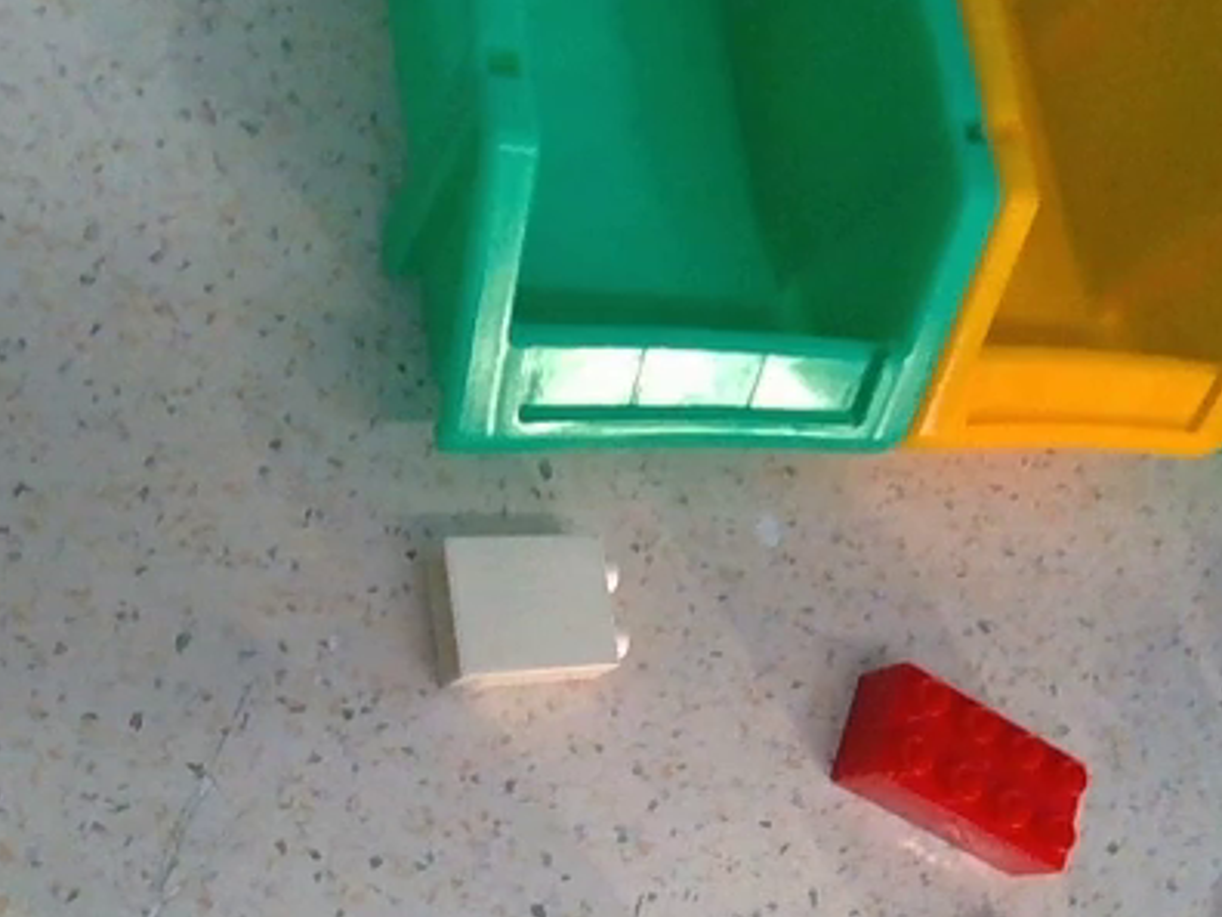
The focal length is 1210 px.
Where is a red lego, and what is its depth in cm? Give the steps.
Location: (930, 754)
Endpoints: (848, 710), (1074, 831)
Span in pixels = √((1074 - 848)² + (831 - 710)²) = 256 px
Physical span ≈ 6.6 cm
Depth = focal length · physical span / span in pixels = 1210 · 6.6 / 256 = 31.2 cm
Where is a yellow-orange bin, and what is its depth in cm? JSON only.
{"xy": [1171, 236], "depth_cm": 35.5}
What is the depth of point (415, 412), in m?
0.284
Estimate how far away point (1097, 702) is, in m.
0.354
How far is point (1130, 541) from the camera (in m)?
0.375
